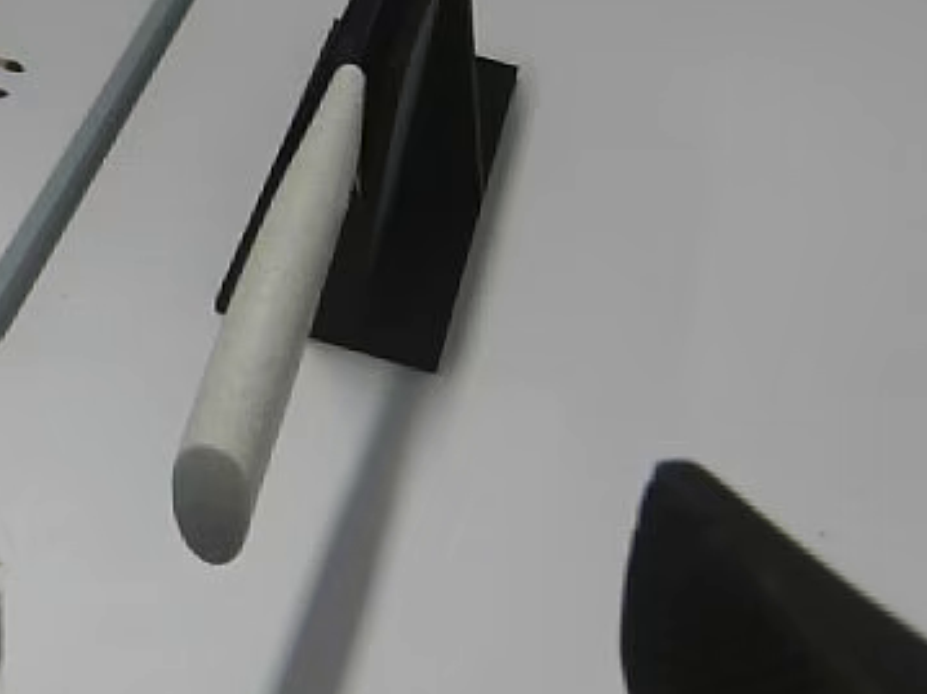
(1) aim check on the stand at (x=419, y=174), tolerance 4 centimetres
(A) No
(B) Yes
Solution: A
(2) How much further along its pointing direction must the tool tip go to reach the level of the board at (x=60, y=192)?
(A) 21 centimetres
(B) 47 centimetres
(C) 31 centimetres
Solution: C
(3) Give the depth of the stand at (x=419, y=174) relative to the camera.
(A) 27 centimetres
(B) 45 centimetres
Solution: B
(4) The board at (x=60, y=192), left of the hand or right of it?
(A) left
(B) right
Solution: A
